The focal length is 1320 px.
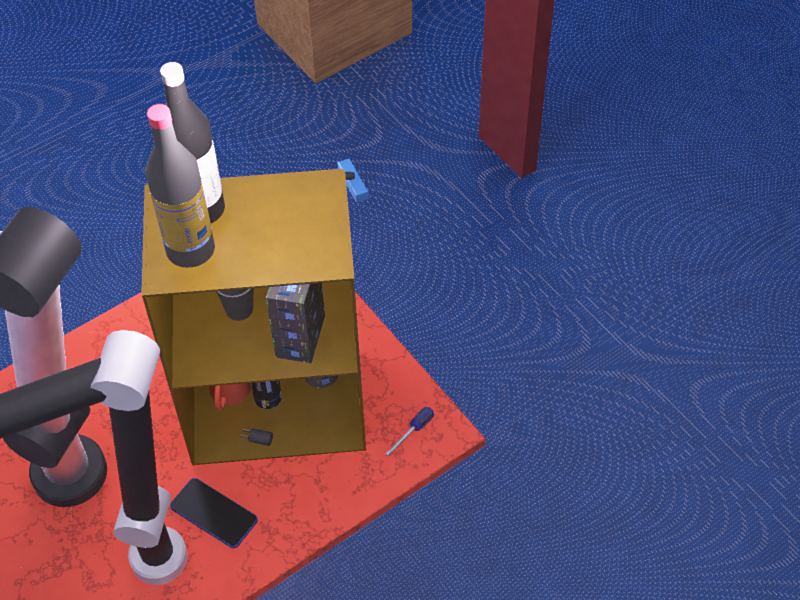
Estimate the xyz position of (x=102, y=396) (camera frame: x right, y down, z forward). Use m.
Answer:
(-0.400, 0.130, 1.776)

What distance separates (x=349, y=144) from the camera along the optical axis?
4.053 m

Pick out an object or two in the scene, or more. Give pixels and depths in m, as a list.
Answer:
- bottle [177,195]: 1.877 m
- screwdriver [415,425]: 2.440 m

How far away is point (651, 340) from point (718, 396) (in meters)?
0.240

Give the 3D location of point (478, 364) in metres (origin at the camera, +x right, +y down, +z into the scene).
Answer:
(0.213, 0.175, 3.584)

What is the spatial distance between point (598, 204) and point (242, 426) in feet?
5.790

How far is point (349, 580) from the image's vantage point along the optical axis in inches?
127.05

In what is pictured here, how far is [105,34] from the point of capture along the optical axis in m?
4.348

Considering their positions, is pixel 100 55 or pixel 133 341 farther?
pixel 100 55

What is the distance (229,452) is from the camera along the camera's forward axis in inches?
95.75

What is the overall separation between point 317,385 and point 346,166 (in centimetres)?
41.7

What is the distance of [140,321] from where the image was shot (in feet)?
8.565

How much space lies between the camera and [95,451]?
7.884 ft

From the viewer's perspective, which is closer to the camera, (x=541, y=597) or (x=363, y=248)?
(x=541, y=597)

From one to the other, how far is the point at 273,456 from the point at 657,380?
1454mm

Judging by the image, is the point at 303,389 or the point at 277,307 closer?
the point at 277,307

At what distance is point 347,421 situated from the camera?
246.7cm

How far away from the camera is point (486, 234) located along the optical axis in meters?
3.843
